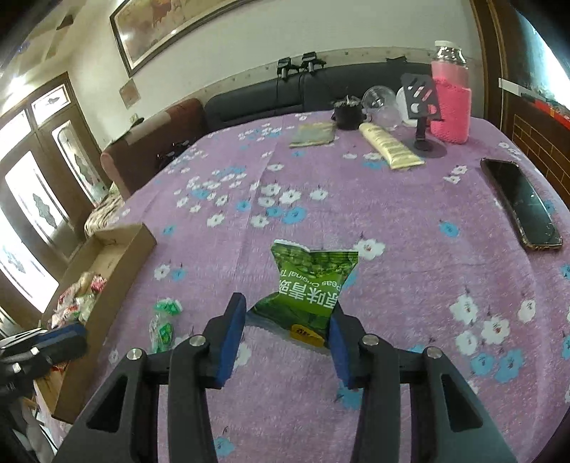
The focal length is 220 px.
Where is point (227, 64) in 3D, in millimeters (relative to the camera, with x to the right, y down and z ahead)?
(-447, -1386, 1265)

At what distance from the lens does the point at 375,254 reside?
0.569 feet

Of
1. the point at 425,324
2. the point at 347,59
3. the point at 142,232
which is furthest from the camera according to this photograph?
the point at 347,59

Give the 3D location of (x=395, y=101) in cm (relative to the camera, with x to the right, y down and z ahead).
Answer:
(21.7, -27.1, 32.1)

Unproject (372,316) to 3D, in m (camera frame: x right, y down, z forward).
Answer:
(0.062, 0.053, 0.138)

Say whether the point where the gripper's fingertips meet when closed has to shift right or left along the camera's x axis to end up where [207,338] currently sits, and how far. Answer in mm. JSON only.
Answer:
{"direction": "left", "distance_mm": 31}

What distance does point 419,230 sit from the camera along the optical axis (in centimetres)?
17.6

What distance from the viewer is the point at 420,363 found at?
0.201 feet

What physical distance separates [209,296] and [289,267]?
0.362ft

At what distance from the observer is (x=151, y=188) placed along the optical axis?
43.7 cm

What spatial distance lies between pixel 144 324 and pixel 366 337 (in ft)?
0.70

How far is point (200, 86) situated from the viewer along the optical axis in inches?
56.83

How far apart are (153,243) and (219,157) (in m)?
0.27

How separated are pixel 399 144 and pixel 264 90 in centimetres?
129.9

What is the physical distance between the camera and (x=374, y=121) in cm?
36.9

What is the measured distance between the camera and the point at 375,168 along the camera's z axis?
26.2 centimetres

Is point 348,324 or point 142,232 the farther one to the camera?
point 142,232

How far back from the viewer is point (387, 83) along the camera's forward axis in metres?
0.93

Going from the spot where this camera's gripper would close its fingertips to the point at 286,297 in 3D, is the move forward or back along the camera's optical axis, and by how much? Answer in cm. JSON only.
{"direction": "back", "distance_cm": 2.6}

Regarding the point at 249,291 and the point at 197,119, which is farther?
the point at 197,119

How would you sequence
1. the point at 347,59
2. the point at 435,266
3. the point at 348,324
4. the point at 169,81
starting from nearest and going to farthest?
the point at 348,324 → the point at 435,266 → the point at 347,59 → the point at 169,81

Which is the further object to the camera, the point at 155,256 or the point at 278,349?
the point at 155,256

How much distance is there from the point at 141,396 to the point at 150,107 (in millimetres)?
2565

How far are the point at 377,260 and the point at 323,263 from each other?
0.08m

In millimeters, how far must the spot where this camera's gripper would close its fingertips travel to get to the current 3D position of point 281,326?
27

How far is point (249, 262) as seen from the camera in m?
0.21

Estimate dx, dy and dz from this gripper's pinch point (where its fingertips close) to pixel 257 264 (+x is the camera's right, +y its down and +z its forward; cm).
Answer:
(-2.6, -1.5, 7.3)
